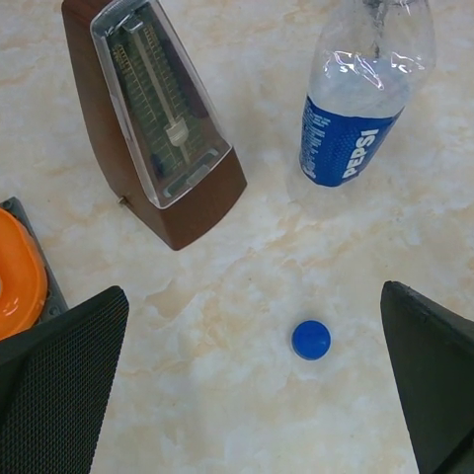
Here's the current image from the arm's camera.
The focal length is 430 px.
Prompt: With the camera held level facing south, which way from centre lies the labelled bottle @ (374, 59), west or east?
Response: west

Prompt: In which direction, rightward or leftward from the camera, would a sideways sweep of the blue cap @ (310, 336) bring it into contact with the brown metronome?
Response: leftward

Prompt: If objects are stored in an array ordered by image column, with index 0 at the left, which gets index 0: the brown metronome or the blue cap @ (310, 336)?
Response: the brown metronome

